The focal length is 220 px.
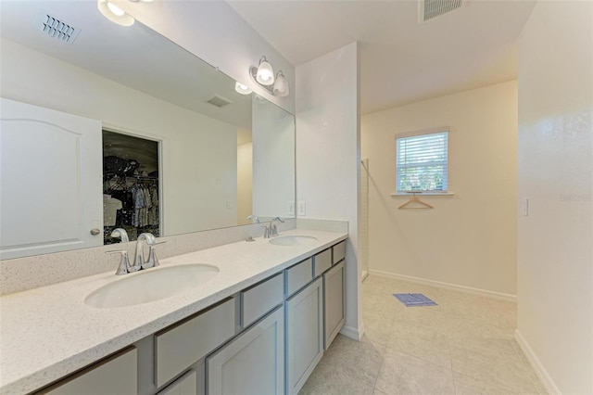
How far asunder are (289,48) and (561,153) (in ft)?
6.61

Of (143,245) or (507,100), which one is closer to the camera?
(143,245)

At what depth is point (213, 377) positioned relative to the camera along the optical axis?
30.0 inches

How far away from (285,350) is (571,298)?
154 centimetres

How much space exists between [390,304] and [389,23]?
103 inches

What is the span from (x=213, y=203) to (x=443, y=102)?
3.02 metres

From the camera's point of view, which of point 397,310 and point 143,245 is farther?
point 397,310

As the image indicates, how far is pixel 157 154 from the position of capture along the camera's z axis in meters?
1.18

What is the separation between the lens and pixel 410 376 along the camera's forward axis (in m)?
1.44

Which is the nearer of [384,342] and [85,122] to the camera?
[85,122]

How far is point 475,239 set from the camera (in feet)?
8.62

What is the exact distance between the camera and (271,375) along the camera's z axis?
1.03 meters

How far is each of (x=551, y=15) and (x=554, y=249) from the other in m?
1.41

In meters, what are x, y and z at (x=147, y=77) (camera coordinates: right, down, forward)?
(-0.79, -0.64, 1.17)

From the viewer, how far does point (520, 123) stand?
1705 millimetres

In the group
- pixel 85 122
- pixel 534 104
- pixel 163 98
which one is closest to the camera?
pixel 85 122

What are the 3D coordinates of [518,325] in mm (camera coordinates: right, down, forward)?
(1809, 1046, 1786)

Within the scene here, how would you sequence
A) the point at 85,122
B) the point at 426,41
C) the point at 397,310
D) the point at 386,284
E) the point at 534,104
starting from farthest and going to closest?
the point at 386,284 → the point at 397,310 → the point at 426,41 → the point at 534,104 → the point at 85,122

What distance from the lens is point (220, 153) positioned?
60.1 inches

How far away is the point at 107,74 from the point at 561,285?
103 inches

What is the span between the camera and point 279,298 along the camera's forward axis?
109 cm

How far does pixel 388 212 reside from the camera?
3.16m

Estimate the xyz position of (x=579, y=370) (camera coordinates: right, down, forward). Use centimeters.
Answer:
(141, 86, 109)
